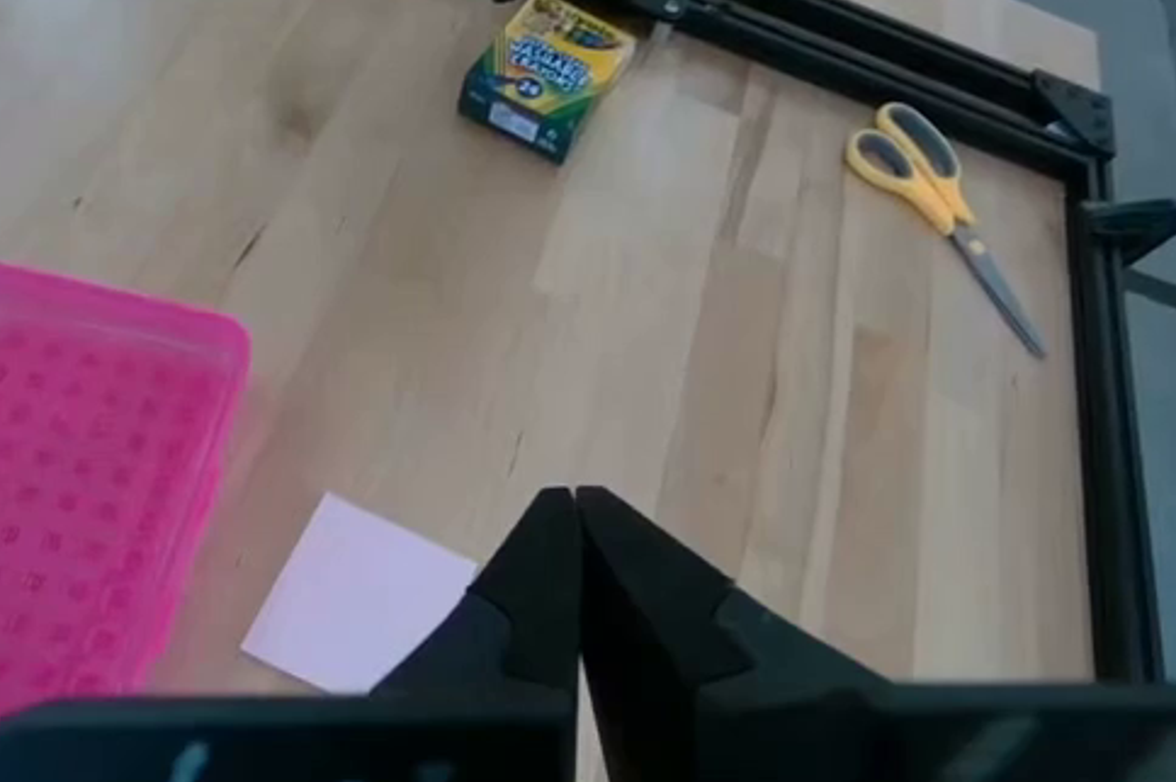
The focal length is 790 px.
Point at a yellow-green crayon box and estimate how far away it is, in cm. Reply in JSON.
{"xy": [550, 64], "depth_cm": 46.2}
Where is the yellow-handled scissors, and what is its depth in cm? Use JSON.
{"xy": [902, 156], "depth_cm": 52.0}
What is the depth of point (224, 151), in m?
0.428
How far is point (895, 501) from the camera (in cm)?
41.5
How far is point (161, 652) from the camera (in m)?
0.316
